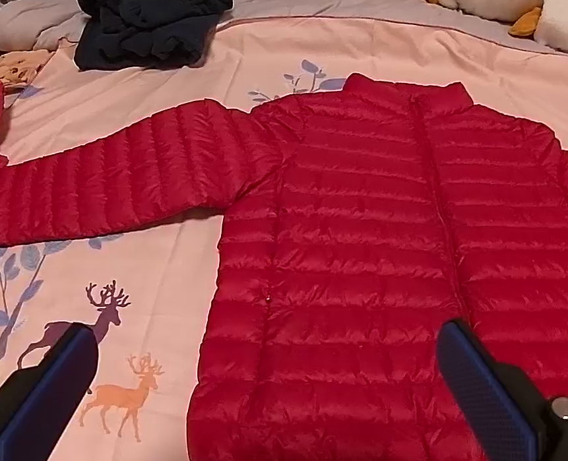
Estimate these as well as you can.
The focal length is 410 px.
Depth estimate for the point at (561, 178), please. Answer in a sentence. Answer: I'd say 42.8 centimeters.
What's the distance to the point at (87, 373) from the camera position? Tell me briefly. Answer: Maybe 10.0 centimeters.
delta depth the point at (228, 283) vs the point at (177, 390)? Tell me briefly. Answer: Roughly 5.1 centimeters farther from the camera.
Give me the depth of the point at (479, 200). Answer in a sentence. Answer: It's roughly 41.1 centimeters from the lens.
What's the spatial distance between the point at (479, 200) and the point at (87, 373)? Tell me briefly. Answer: Approximately 41.9 centimeters.
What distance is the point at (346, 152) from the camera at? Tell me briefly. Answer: Maybe 46.9 centimeters.
